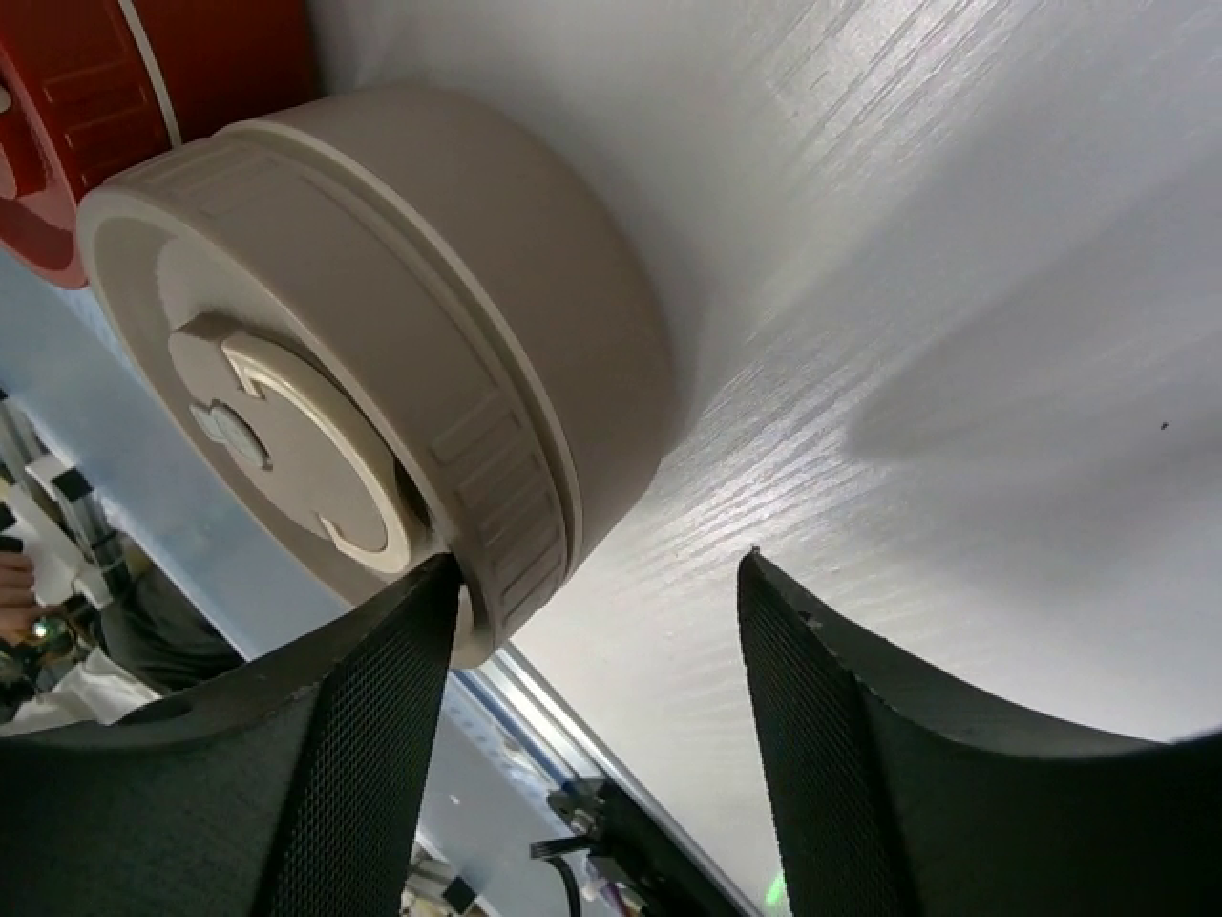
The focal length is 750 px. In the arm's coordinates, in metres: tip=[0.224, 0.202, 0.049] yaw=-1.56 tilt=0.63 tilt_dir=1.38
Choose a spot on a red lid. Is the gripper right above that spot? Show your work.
Red lid: pixel (83, 115)
Going straight down, the gripper lands at: (592, 566)
Offset right in the picture: about -0.111 m
Offset up in the picture: about 0.066 m
Picture right, in the arm's axes = (cos(yaw), sin(yaw)) = (cos(-1.56), sin(-1.56)) = (0.011, -1.000)
Picture up, in the arm's axes = (-sin(yaw), cos(yaw)) = (1.000, 0.011)
Move = offset right * picture right + offset up * picture up = -0.111 * (0.011, -1.000) + 0.066 * (1.000, 0.011) = (0.065, 0.112) m
Goal = tip + move = (0.224, 0.202) + (0.065, 0.112) = (0.289, 0.314) m
Length of the move = sqrt(0.065^2 + 0.112^2) = 0.129 m
Lined up (within 0.02 m)? 0.129 >= 0.02, so no
